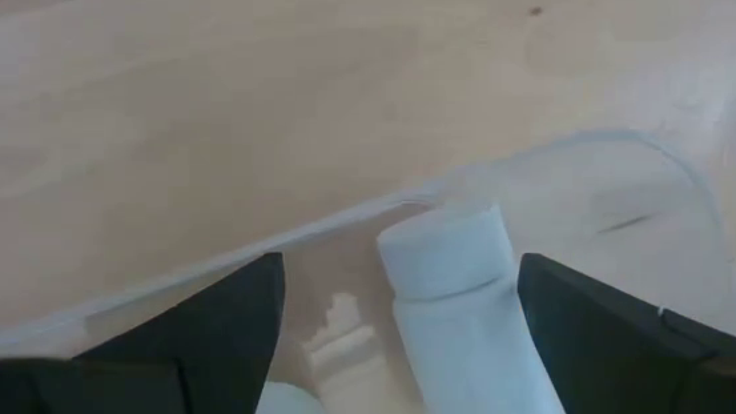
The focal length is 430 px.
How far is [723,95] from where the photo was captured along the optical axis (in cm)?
19.0

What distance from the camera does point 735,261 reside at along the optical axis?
0.19 meters

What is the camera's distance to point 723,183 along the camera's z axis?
188mm

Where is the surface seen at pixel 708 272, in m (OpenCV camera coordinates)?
(0.148, 0.028, 0.186)

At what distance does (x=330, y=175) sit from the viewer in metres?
0.15

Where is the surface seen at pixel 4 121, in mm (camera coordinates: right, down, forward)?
(-110, -26, 127)

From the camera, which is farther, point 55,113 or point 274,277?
point 55,113

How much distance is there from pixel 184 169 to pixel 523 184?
0.408 ft

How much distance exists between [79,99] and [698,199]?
0.24 metres

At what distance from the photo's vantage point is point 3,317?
126mm

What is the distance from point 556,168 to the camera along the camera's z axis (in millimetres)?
172

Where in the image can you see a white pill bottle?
[458,326]

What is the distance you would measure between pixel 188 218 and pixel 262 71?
55mm

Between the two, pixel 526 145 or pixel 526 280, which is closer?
pixel 526 280

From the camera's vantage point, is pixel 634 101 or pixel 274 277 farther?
pixel 634 101

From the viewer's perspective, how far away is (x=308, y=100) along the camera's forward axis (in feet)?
0.49

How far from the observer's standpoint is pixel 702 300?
0.19m

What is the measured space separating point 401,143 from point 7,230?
129 millimetres
